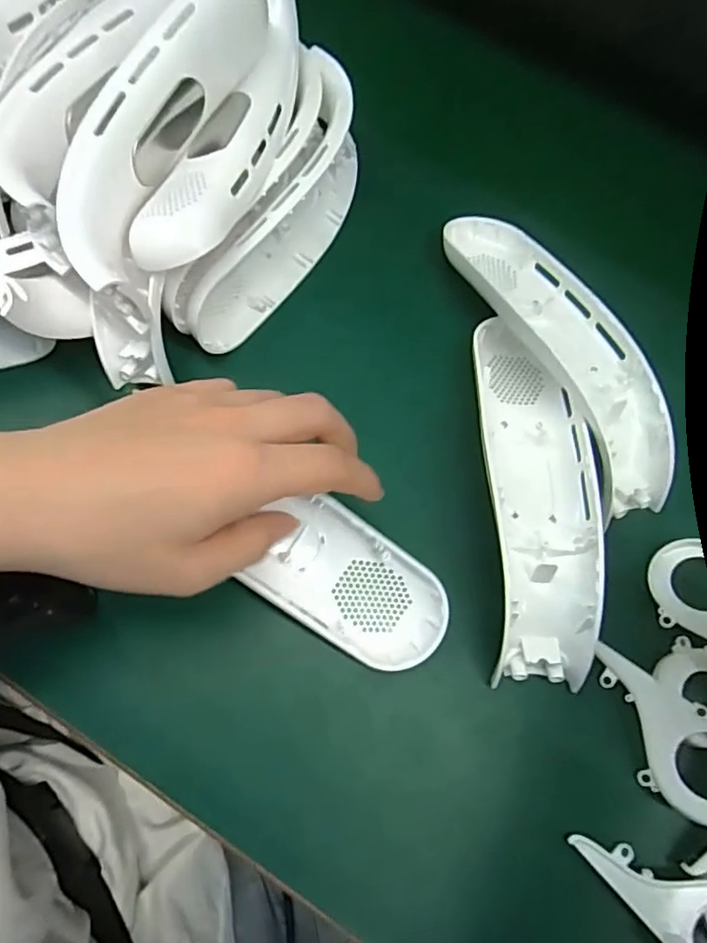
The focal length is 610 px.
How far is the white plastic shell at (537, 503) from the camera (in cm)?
30.8
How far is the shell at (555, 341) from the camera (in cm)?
33.2
